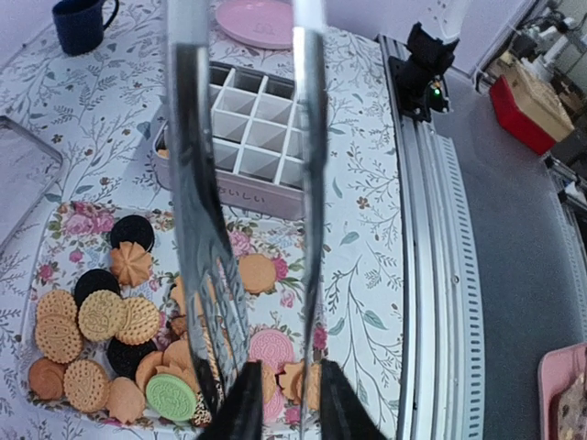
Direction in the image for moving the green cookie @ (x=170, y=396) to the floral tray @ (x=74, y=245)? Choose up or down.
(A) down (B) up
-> (B)
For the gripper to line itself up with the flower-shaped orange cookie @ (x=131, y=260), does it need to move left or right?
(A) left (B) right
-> (A)
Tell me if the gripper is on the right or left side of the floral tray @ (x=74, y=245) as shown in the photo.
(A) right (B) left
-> (A)
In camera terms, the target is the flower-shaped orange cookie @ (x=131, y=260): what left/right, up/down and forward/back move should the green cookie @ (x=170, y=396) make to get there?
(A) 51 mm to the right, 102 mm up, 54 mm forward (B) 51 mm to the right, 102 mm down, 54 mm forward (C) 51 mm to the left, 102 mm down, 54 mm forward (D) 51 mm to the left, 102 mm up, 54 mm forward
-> (D)
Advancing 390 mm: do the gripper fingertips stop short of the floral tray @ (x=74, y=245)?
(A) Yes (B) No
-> (B)
